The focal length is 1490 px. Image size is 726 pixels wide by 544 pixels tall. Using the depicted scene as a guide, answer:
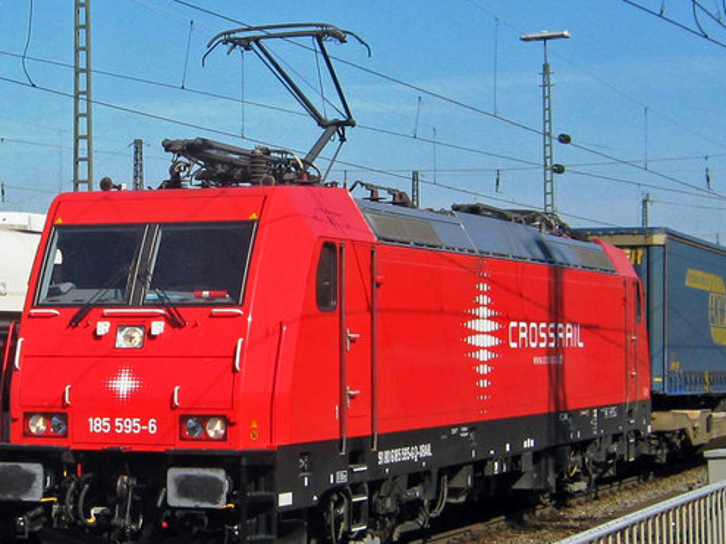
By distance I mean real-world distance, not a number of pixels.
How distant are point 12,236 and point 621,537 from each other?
12.2 metres

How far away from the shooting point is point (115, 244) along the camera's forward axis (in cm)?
1262

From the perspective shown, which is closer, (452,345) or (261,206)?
(261,206)

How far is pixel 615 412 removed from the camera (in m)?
21.2

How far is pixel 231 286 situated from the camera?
39.2 ft

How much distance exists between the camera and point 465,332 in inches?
605

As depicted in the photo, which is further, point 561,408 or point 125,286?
point 561,408

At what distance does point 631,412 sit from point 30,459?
12.1 metres

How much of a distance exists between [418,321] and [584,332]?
584cm

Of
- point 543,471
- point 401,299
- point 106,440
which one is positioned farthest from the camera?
point 543,471

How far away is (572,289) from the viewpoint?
19.3 meters

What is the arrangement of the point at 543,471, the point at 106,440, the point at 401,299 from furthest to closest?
1. the point at 543,471
2. the point at 401,299
3. the point at 106,440

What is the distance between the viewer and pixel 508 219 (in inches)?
710

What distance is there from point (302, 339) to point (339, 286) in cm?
84

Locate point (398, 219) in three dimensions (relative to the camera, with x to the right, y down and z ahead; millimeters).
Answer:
(322, -497, 14249)

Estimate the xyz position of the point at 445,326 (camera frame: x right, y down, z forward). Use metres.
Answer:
(0.79, 0.53, 14.84)

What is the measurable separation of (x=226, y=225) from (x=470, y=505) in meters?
8.18

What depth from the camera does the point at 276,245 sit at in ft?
39.5

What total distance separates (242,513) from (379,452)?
221 centimetres

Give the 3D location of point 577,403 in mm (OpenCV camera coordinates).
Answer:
(2679, 1675, 19360)

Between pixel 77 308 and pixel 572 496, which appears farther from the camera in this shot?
pixel 572 496

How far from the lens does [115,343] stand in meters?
12.1

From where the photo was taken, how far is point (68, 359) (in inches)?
479
